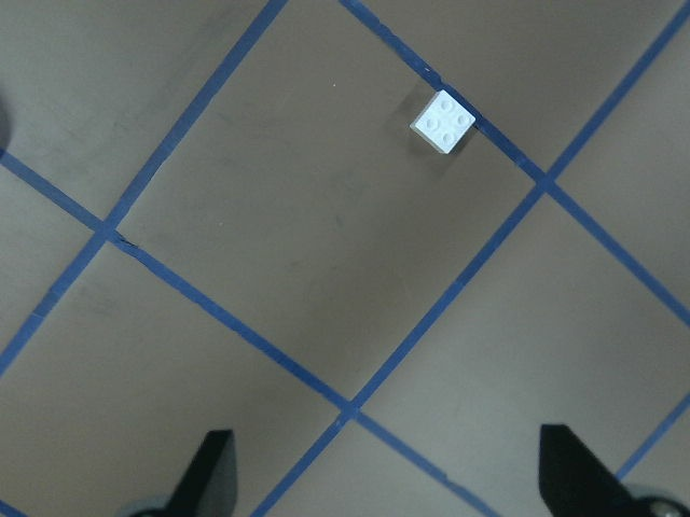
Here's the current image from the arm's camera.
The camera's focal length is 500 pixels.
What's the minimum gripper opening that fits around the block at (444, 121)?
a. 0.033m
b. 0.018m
a.
